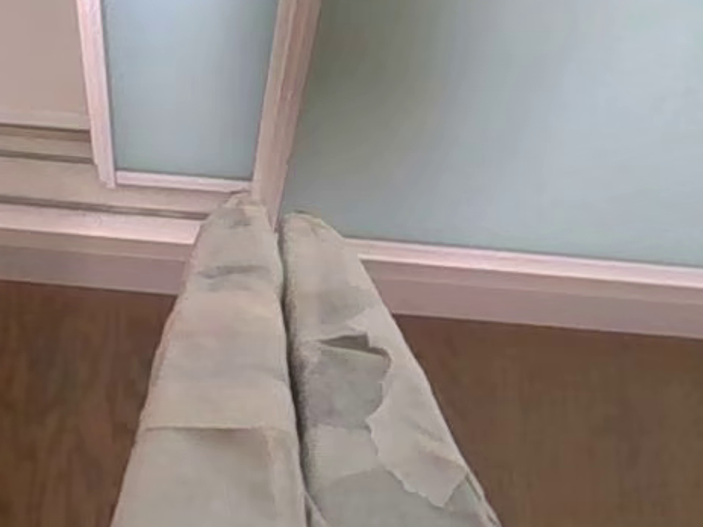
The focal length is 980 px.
whats closer to the camera the spot at [526, 277] or the spot at [362, 150]
the spot at [362, 150]
How much extra depth does the spot at [35, 146] have over the spot at [382, 21]? Roughly is fine. Spell it out.
two hundred twenty-three millimetres
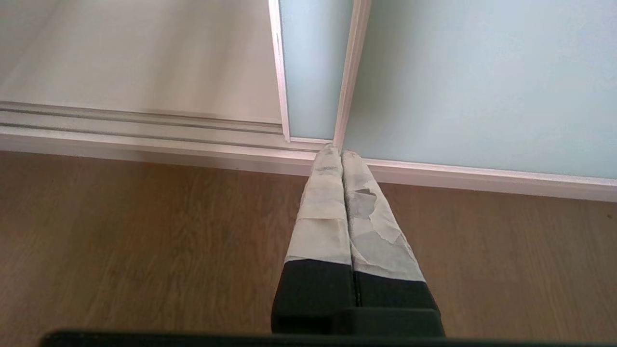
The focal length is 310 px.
whats closer to the camera the spot at [46, 25] or the spot at [178, 215]
the spot at [178, 215]
How much extra depth does the spot at [50, 36] have over the brown wooden floor at [144, 232]? Roughly is fine. Spell it out.
one hundred fifty-four millimetres
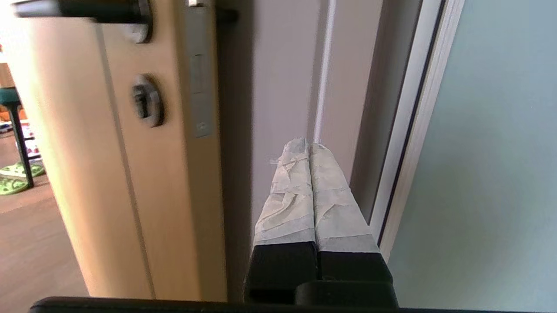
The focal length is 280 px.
whats closer to the camera the spot at [415, 277] or the spot at [36, 263]
the spot at [415, 277]
How much extra depth does the spot at [31, 281] have over the spot at [270, 12]? Roughly is fine. Spell it out.
nine hundred twenty-six millimetres
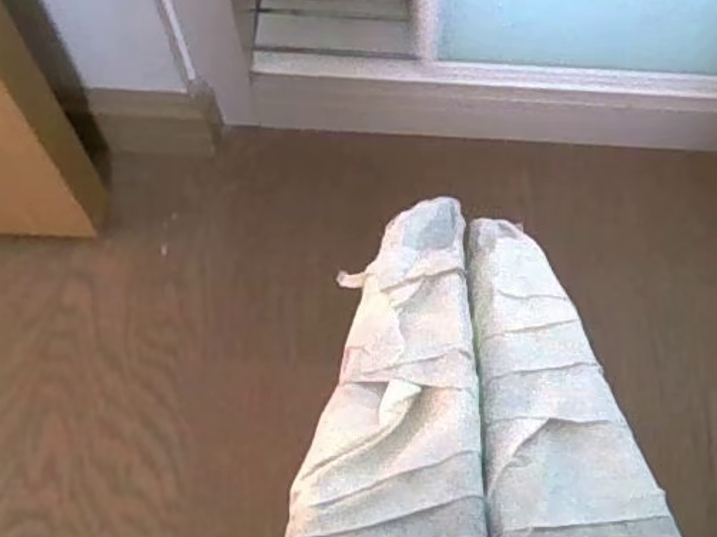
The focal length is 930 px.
whats closer to the camera the spot at [12, 103] or the spot at [716, 375]
the spot at [12, 103]
